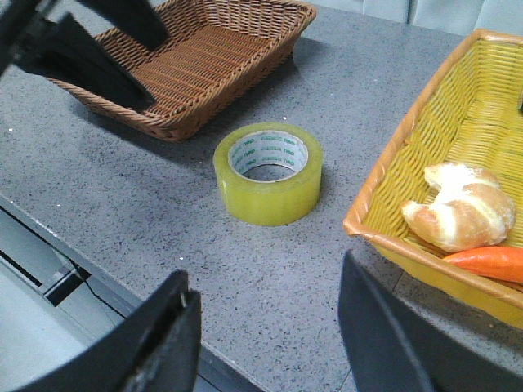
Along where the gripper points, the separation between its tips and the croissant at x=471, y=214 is 0.20 meters.
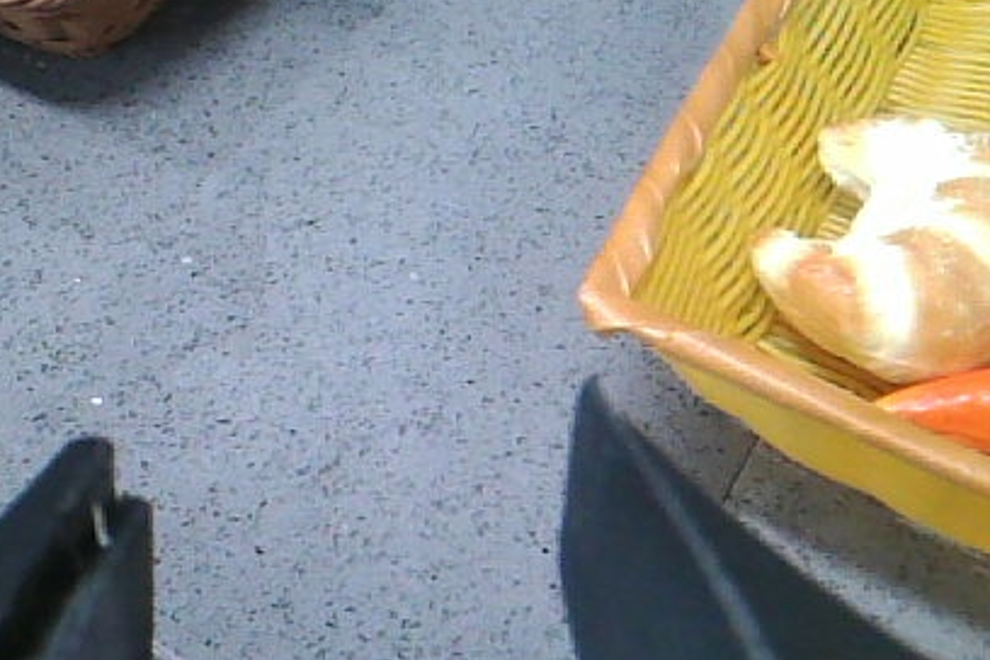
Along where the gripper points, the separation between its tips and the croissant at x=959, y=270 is 0.20 meters.
